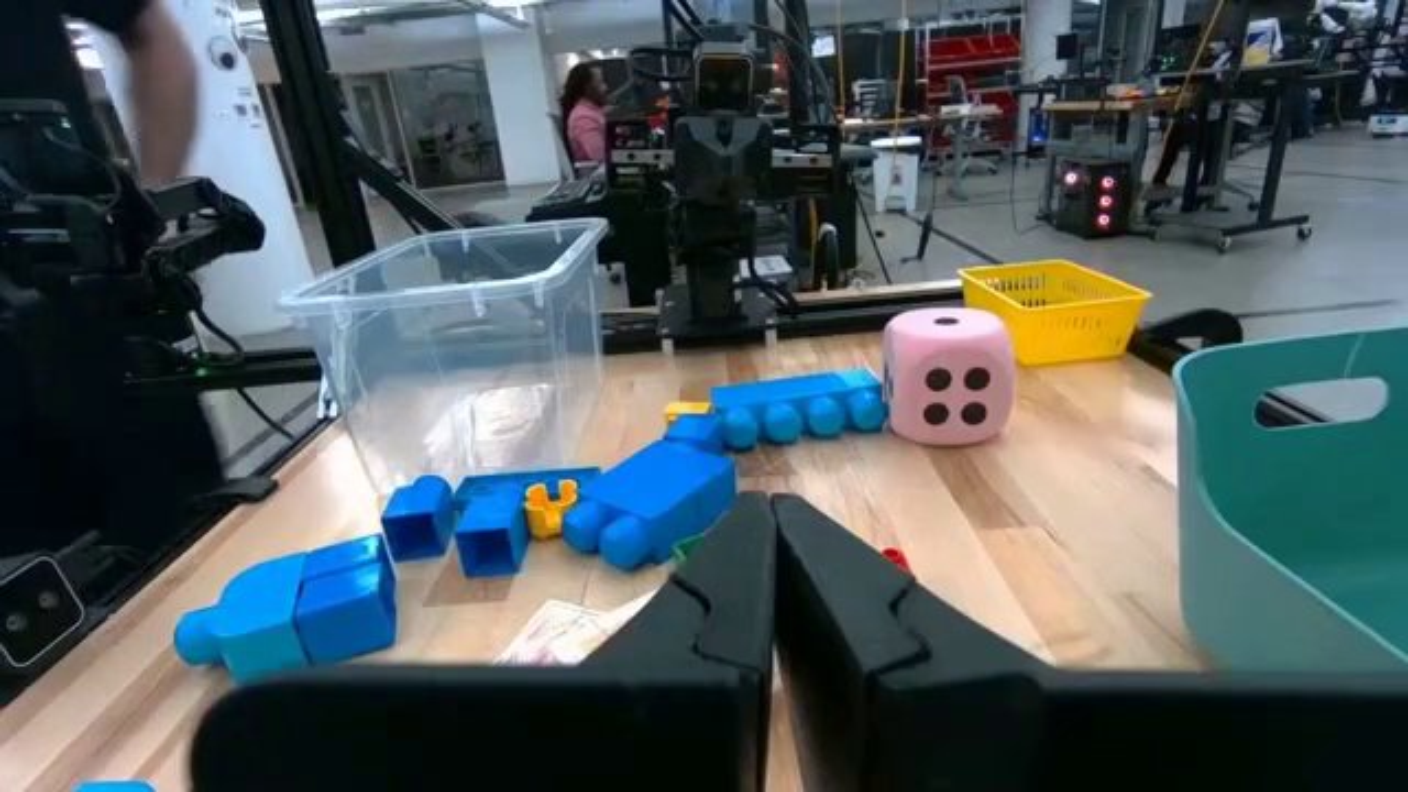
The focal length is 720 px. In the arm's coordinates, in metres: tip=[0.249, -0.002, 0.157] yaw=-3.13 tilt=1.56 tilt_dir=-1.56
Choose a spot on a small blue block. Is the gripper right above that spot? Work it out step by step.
Small blue block: pixel (696, 430)
Going straight down, the gripper lands: below the image
Offset right in the image ≈ -0.030 m
Offset up in the image ≈ 0.354 m
Image right, in the arm's axes = (cos(yaw), sin(yaw)) = (cos(-3.13), sin(-3.13)) = (-1.000, -0.012)
Image up, in the arm's axes = (-sin(yaw), cos(yaw)) = (0.012, -1.000)
Move = offset right × image right + offset up × image up = -0.030 × (-1.000, -0.012) + 0.354 × (0.012, -1.000) = (0.034, -0.354) m
Goal = tip + move = (0.249, -0.002) + (0.034, -0.354) = (0.283, -0.356) m
Distance to move = √(0.034² + (-0.354)²) = 0.356 m
Lined up (within 0.02 m)? 0.356 ≥ 0.02, so no
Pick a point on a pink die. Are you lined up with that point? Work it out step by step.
Pink die: pixel (951, 366)
Going straight down, the gripper lands: below the image
Offset right in the image ≈ 0.143 m
Offset up in the image ≈ 0.357 m
Image right, in the arm's axes = (cos(yaw), sin(yaw)) = (cos(-3.13), sin(-3.13)) = (-1.000, -0.012)
Image up, in the arm's axes = (-sin(yaw), cos(yaw)) = (0.012, -1.000)
Move = offset right × image right + offset up × image up = 0.143 × (-1.000, -0.012) + 0.357 × (0.012, -1.000) = (-0.139, -0.359) m
Goal = tip + move = (0.249, -0.002) + (-0.139, -0.359) = (0.110, -0.361) m
Distance to move = √((-0.139)² + (-0.359)²) = 0.385 m
Lined up (within 0.02 m)? 0.385 ≥ 0.02, so no
